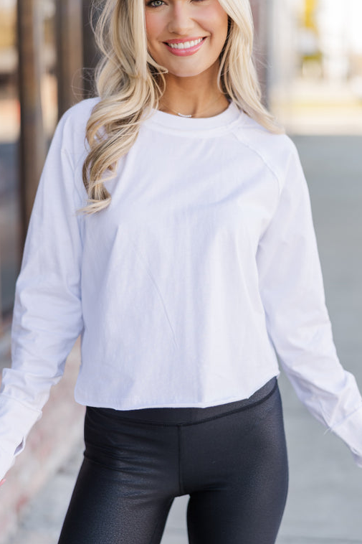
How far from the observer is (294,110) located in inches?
1095

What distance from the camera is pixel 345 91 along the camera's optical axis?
142 feet

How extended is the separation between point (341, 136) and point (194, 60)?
59.5 ft

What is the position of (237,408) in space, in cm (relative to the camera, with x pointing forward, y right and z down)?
(183, 12, 29)

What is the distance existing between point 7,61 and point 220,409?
3.40m

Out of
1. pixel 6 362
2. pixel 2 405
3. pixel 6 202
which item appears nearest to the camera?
pixel 2 405

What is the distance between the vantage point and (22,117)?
3.92 meters

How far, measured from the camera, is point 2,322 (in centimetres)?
372

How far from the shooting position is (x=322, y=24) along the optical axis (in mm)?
65241

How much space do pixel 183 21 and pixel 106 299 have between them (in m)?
0.61

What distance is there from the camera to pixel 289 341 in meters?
1.96

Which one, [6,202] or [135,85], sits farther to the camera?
[6,202]

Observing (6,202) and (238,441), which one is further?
(6,202)

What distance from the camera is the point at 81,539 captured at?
1734 millimetres

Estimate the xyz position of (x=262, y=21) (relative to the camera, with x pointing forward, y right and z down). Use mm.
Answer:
(11201, 1077, -3330)

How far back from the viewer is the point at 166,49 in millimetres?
1843

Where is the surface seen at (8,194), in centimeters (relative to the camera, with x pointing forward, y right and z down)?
(547, -111, -50)

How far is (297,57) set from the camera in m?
45.6

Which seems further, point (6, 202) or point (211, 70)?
point (6, 202)

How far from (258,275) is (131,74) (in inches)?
21.1

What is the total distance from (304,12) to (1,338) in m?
40.9

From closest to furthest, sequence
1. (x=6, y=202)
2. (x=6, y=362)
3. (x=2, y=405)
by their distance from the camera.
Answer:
1. (x=2, y=405)
2. (x=6, y=362)
3. (x=6, y=202)

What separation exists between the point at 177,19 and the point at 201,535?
3.64 feet
